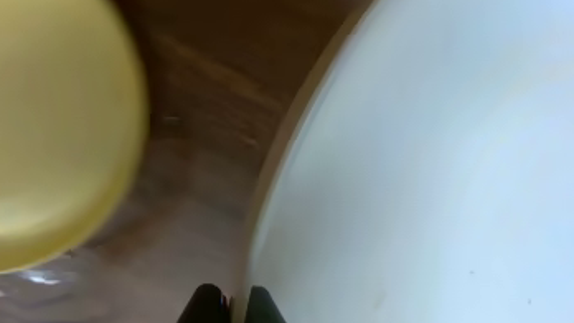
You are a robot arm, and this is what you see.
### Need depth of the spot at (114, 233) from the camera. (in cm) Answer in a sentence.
The spot at (114, 233) is at a depth of 30.8 cm.

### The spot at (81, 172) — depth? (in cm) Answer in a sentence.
The spot at (81, 172) lies at roughly 29.1 cm from the camera.

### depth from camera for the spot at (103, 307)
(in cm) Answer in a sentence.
The spot at (103, 307) sits 32.0 cm from the camera.

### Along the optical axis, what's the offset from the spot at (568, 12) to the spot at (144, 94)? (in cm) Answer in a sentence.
The spot at (144, 94) is more remote from the camera than the spot at (568, 12) by 17.5 cm.

